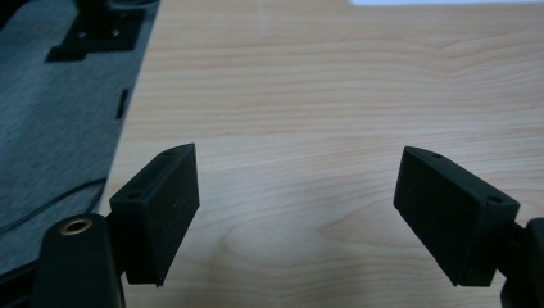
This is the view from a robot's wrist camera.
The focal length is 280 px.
1. Depth of pixel column 348, row 256 from the viewer in centimeters? No need to be exact. Spell it out.
Twelve centimetres.
2. Which object, pixel column 127, row 171 or pixel column 166, row 23, has more distance to the camera?
Pixel column 166, row 23.
3. camera to pixel column 379, row 96 distance pls
I need it in centimeters. No need to be exact. Spell it out.
Seventeen centimetres.
